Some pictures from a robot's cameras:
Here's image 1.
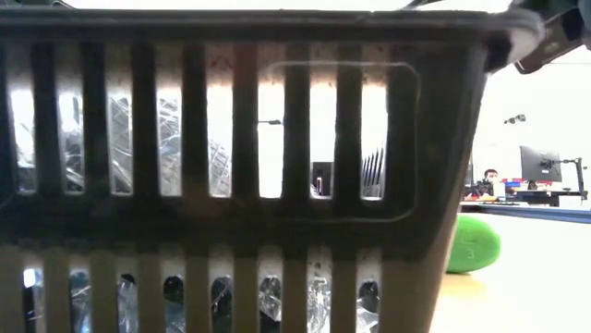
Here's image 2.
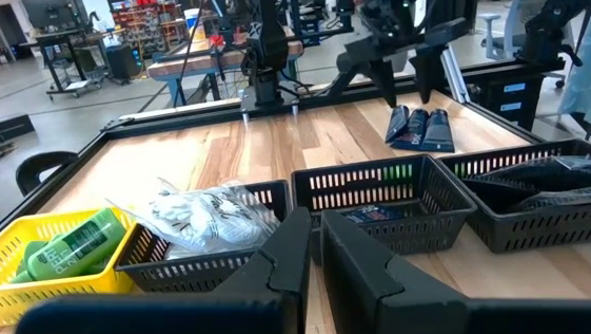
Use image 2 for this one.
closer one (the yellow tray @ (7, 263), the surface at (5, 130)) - the yellow tray @ (7, 263)
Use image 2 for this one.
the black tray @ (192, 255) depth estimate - 30 centimeters
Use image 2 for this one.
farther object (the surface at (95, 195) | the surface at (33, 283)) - the surface at (95, 195)
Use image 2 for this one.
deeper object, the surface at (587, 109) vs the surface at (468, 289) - the surface at (587, 109)
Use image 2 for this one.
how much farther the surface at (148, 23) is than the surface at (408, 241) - 361 centimeters
